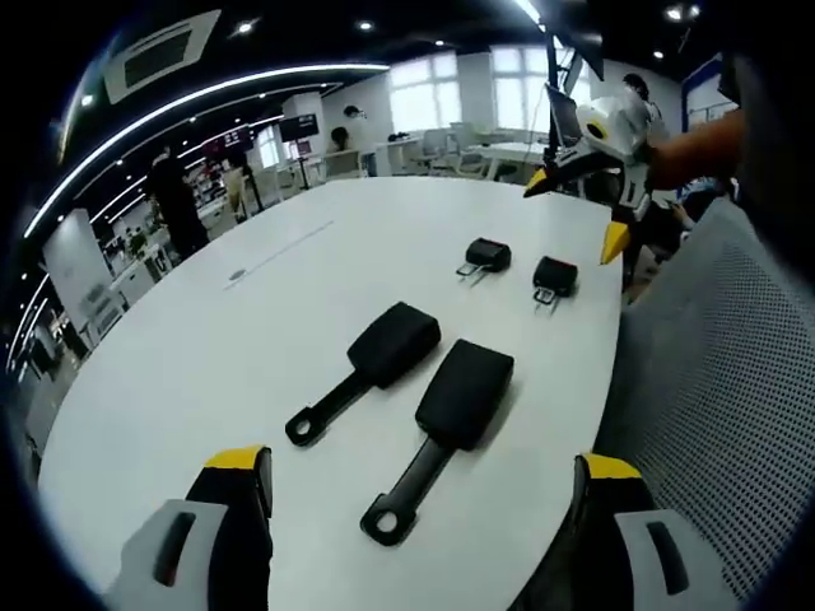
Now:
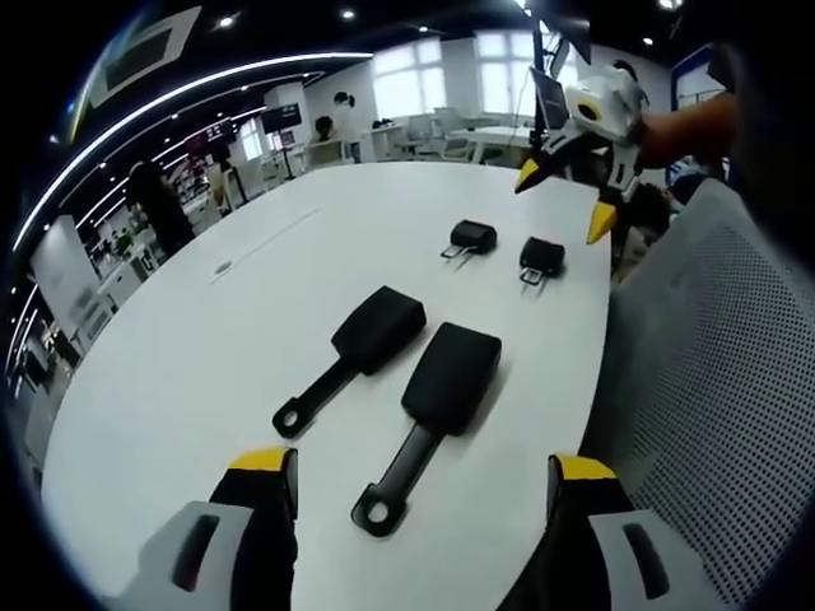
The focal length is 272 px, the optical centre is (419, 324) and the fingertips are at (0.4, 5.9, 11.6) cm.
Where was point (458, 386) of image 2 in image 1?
[471, 402]
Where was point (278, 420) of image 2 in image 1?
[290, 428]
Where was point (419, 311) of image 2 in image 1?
[434, 327]
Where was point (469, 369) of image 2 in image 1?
[482, 386]
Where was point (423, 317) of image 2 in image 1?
[438, 333]
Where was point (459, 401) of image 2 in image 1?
[471, 417]
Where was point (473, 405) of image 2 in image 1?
[484, 421]
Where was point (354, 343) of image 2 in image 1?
[369, 356]
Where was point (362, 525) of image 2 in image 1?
[371, 534]
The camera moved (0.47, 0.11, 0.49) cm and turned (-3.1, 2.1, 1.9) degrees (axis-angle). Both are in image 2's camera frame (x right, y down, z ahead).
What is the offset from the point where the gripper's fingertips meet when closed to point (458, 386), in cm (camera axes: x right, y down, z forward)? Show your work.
In image 1: (471, 402)
Lens distortion: small
Corrected for the turn = (471, 402) rotated by (3.1, -2.1, -1.9) degrees = (462, 384)
Shift in x = 462 - 458 = 4 px, too small to triangulate
Depth ≈ 17.5 cm
Right of the camera = (x - centre x) × depth / focal length = (458 - 419) × 17.5 / 272 = 2.5 cm
Down from the camera = (y - centre y) × depth / focal length = (386 - 324) × 17.5 / 272 = 4.0 cm
Offset = (right, down, depth) - fingertips = (2.5, 4.0, 17.5) - (0.4, 5.9, 11.6) = (2.1, -1.9, 5.9) cm
Between the fingers? no
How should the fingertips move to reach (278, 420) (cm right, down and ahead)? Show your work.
In image 1: (290, 428)
Lens distortion: too large to triangulate
Depth ≈ 19.1 cm
Right of the camera ≈ -11.6 cm
Down from the camera ≈ 7.9 cm
Offset = (right, down, depth) - fingertips = (-11.6, 7.9, 19.1) - (0.4, 5.9, 11.6) = (-12.0, 2.0, 7.5) cm
Between the fingers? no
